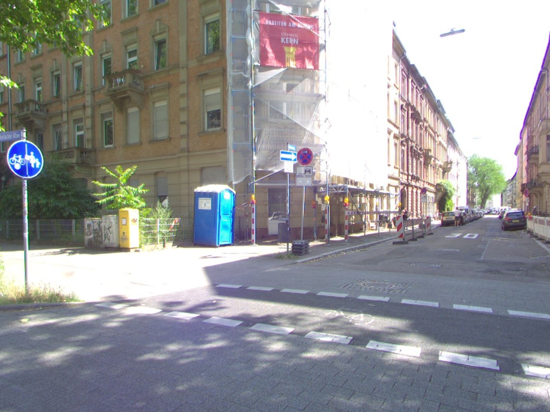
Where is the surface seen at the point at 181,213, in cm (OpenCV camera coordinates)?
(-486, 38, 1974)

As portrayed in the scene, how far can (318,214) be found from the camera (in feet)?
61.8

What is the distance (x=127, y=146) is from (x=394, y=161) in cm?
2242

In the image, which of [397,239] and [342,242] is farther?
[397,239]

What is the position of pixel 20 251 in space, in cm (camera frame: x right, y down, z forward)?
(-891, 151, 1299)

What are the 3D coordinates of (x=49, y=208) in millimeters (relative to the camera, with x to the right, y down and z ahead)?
(-9395, 98, 15568)

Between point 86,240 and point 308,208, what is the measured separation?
985 centimetres

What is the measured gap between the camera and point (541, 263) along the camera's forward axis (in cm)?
1150

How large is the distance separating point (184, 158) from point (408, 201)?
86.4ft

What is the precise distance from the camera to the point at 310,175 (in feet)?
42.5

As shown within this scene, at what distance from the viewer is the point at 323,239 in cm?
1879

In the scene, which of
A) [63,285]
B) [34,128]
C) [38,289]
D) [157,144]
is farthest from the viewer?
[34,128]

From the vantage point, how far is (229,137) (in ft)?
53.0

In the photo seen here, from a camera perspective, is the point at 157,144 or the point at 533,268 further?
the point at 157,144

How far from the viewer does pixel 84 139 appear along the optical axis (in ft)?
81.6

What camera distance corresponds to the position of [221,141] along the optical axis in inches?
719

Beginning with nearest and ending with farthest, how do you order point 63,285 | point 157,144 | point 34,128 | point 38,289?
point 38,289 < point 63,285 < point 157,144 < point 34,128

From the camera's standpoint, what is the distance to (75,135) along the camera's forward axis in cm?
2421

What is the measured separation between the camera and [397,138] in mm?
34721

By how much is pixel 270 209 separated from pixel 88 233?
816cm

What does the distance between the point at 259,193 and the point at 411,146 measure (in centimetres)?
2641

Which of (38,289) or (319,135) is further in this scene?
(319,135)

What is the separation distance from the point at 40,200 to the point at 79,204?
1812 mm
